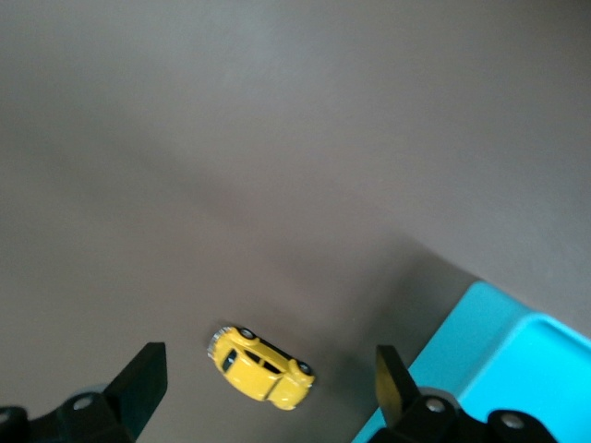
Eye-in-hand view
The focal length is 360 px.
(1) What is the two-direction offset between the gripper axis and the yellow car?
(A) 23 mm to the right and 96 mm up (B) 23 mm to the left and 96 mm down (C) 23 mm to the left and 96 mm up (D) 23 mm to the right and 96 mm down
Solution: (B) 23 mm to the left and 96 mm down
